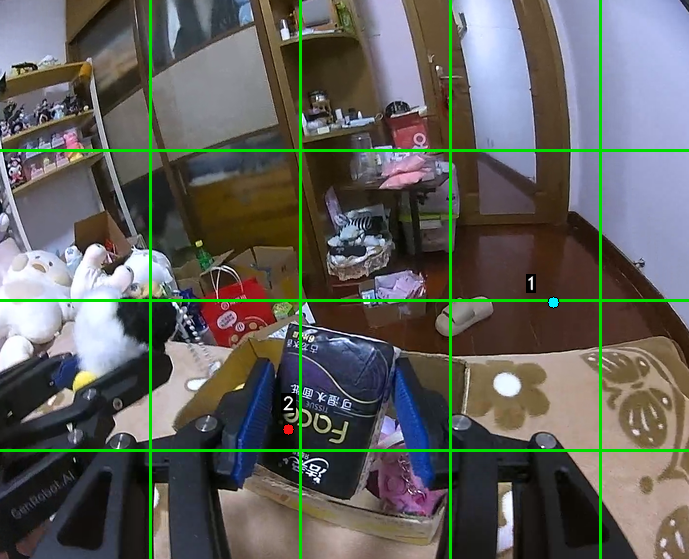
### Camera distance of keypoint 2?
103mm

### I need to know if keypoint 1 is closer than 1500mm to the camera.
yes

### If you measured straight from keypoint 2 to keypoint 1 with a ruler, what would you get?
1341mm

